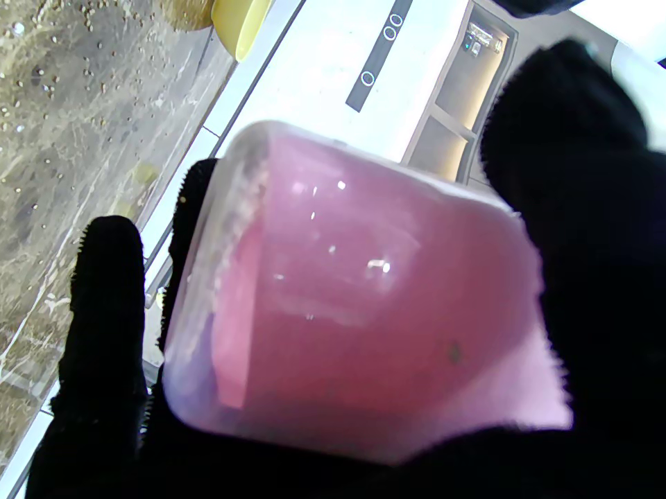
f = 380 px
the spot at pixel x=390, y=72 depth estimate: 772 millimeters
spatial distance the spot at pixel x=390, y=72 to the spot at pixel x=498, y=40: 327 millimeters
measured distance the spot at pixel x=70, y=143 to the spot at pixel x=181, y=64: 164 millimeters
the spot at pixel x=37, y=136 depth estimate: 177 millimeters
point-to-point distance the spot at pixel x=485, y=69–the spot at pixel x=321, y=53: 400 millimeters
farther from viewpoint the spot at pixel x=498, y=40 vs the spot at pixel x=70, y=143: the spot at pixel x=498, y=40
